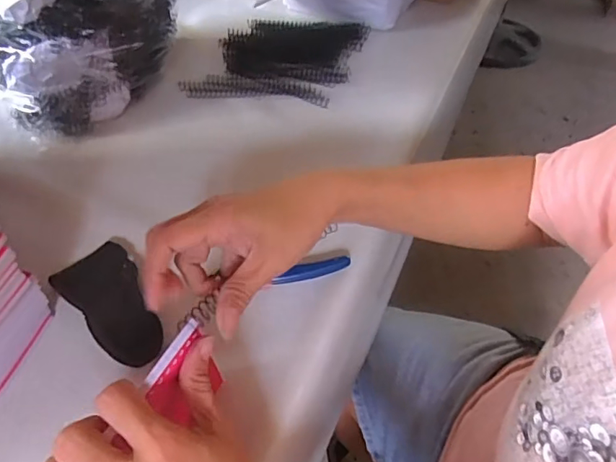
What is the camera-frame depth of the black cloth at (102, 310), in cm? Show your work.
Opposite edges: (81, 258), (154, 360)
True size parallel to the image plane ~ 10.1 cm
Size in the image = sqrt((154 - 81)**2 + (360 - 258)**2) = 125 px
Focal length ~ 500 px
Depth = focal length * true size / size in the image = 500 * 10.1 / 125 = 40.4 cm
